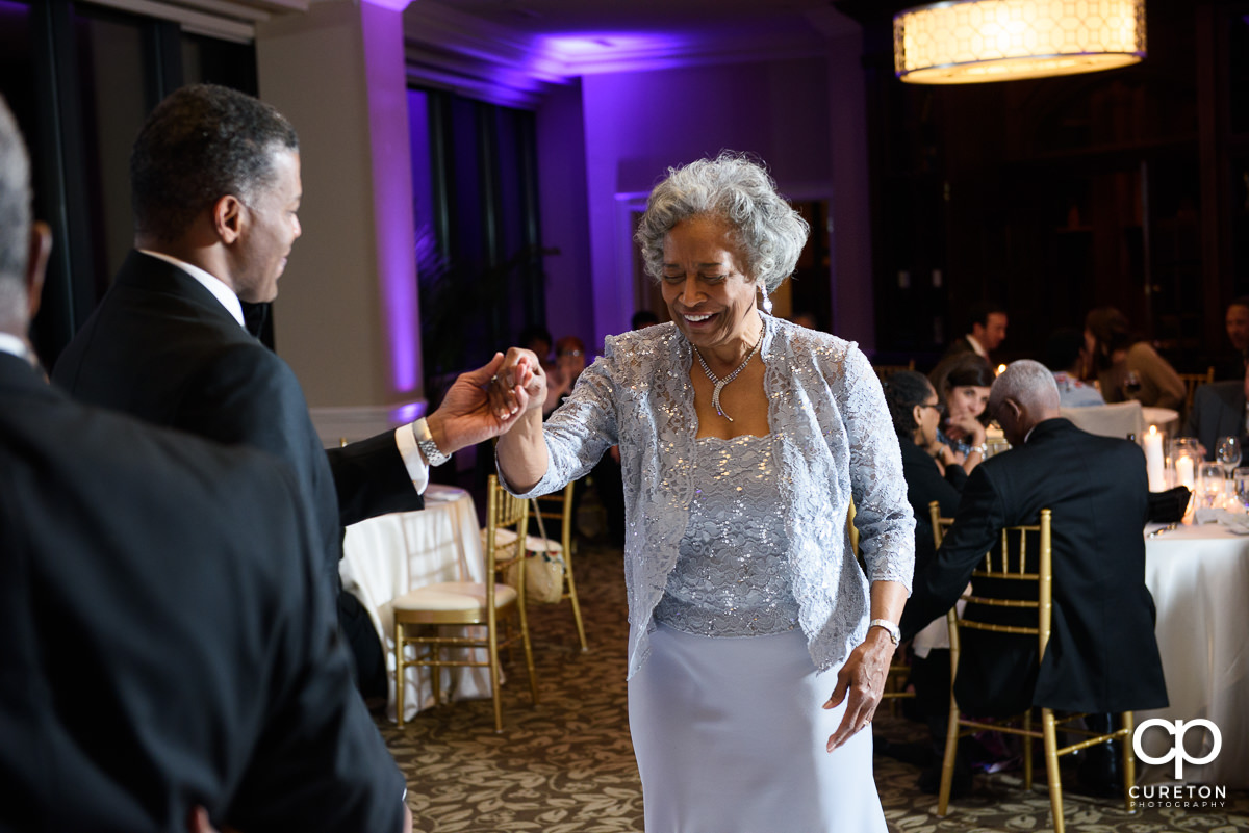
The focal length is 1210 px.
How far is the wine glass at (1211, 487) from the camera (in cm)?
450.4
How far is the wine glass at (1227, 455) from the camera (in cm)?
476.6
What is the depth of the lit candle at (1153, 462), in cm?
485.2
